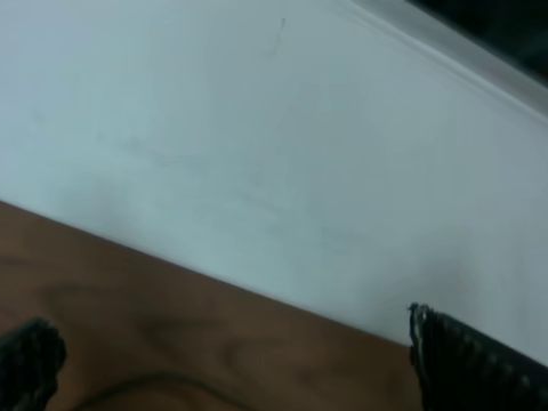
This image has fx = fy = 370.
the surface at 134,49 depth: 34.0 centimeters
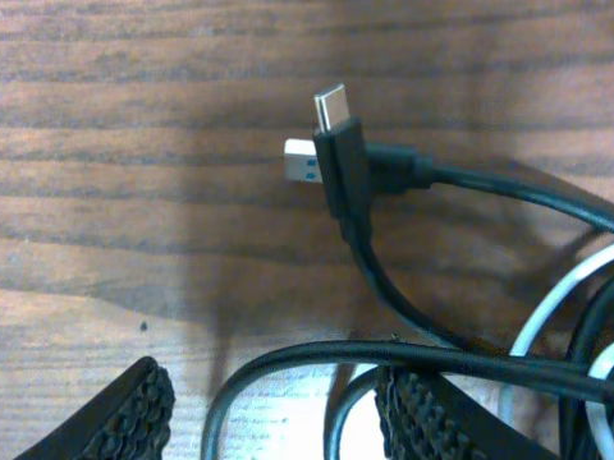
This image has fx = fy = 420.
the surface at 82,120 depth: 11.0 centimeters
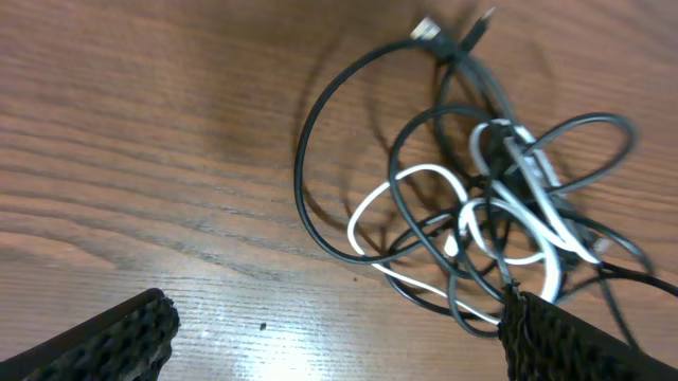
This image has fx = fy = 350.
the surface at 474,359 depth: 24.8 centimeters
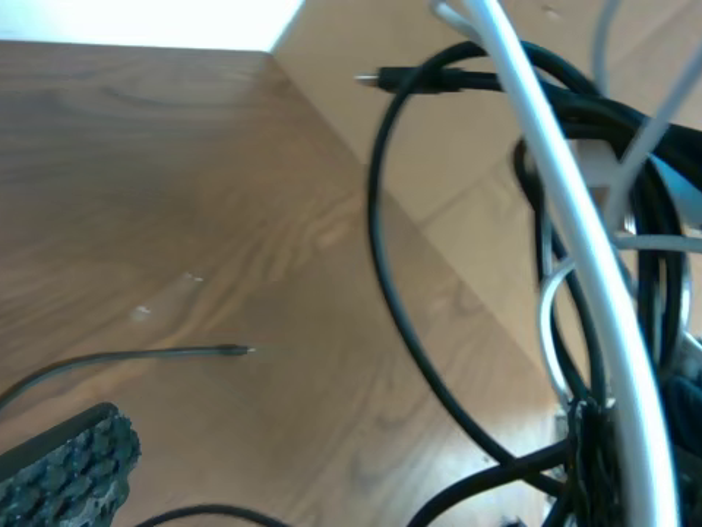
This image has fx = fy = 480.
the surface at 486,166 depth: 77.0 centimeters
